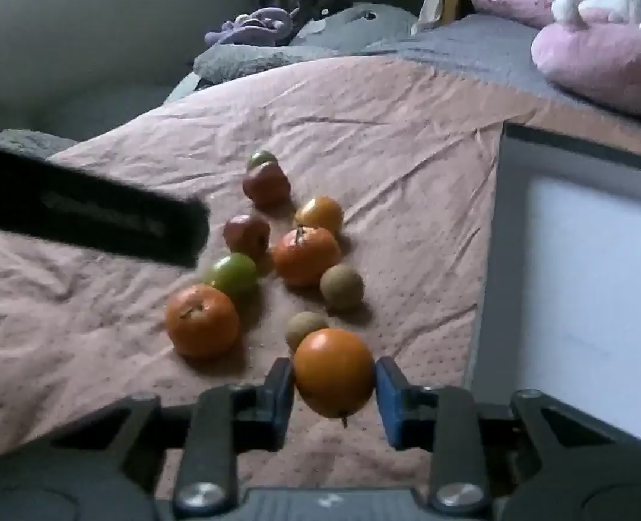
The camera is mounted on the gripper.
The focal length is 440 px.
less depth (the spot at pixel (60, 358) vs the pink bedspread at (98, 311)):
The spot at pixel (60, 358).
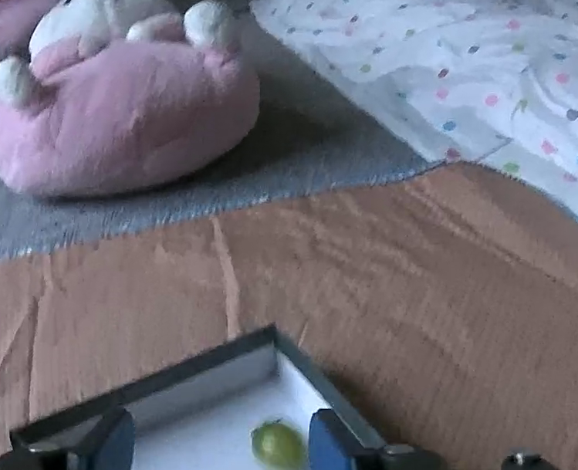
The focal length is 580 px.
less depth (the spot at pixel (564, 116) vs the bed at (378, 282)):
The bed at (378, 282).
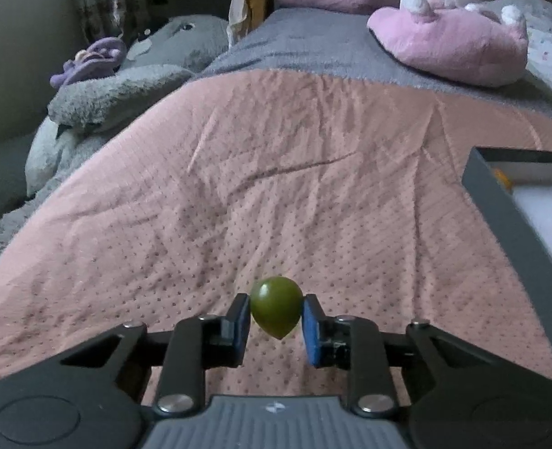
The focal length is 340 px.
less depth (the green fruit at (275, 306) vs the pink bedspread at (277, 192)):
The green fruit.
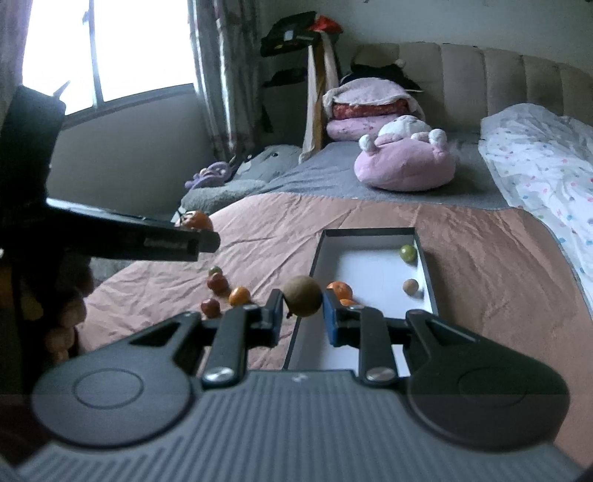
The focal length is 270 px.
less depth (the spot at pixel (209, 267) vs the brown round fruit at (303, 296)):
The brown round fruit at (303, 296).
